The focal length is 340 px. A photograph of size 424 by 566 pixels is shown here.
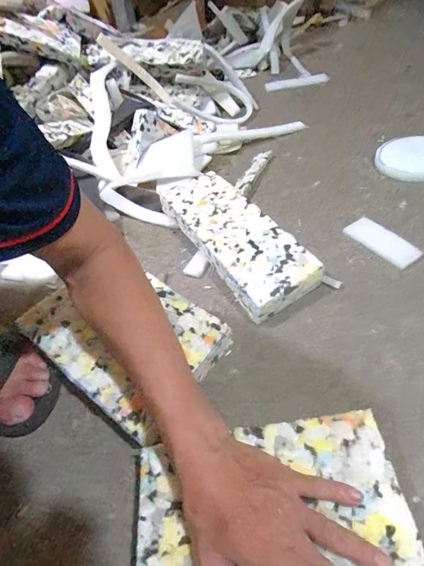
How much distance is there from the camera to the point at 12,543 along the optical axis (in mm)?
350

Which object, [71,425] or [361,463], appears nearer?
[361,463]

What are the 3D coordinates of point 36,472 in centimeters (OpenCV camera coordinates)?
(-19.1, 20.5, 38.4)

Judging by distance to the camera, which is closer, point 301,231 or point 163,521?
point 163,521

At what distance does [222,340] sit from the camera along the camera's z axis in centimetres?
41.7

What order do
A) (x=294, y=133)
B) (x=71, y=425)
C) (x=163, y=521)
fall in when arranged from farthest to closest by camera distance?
(x=294, y=133) > (x=71, y=425) > (x=163, y=521)

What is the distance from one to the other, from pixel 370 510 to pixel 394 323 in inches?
9.16

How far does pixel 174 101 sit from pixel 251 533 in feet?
2.754

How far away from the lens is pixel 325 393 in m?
0.396

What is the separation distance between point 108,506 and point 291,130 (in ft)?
2.654

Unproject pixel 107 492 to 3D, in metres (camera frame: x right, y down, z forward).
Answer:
(-0.107, 0.214, 0.362)

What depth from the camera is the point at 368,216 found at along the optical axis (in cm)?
56.8

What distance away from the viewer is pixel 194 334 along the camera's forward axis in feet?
1.375

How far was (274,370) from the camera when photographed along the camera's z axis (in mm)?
425

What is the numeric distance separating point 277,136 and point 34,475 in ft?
2.556

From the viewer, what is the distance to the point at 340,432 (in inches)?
12.92

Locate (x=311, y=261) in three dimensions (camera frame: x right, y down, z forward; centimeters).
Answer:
(13.8, -3.0, 46.4)

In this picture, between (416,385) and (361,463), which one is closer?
(361,463)

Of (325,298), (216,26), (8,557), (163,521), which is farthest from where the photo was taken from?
(216,26)

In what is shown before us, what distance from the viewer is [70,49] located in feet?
2.638

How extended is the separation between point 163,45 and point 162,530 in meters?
0.927

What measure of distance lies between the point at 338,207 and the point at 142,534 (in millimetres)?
542

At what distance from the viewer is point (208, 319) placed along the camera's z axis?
17.02 inches
